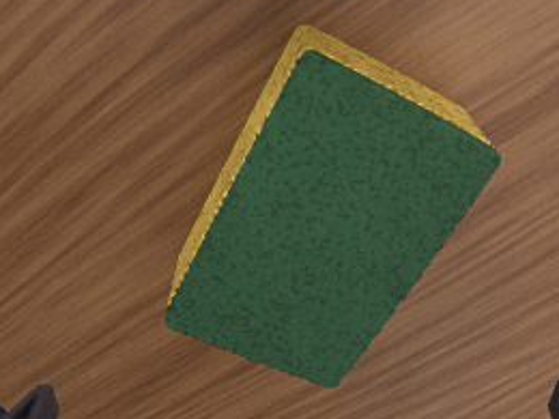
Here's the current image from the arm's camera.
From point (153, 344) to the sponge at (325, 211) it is 10.8 centimeters.
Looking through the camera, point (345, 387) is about 25.6 centimeters away.
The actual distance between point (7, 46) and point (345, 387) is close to 18.3 centimeters.
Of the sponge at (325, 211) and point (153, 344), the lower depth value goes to the sponge at (325, 211).
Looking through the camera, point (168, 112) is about 20.0 centimeters away.
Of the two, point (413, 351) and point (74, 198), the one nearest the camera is point (74, 198).
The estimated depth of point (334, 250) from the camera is 17.8 centimeters.
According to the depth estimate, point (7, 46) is 18.7 centimeters from the camera.
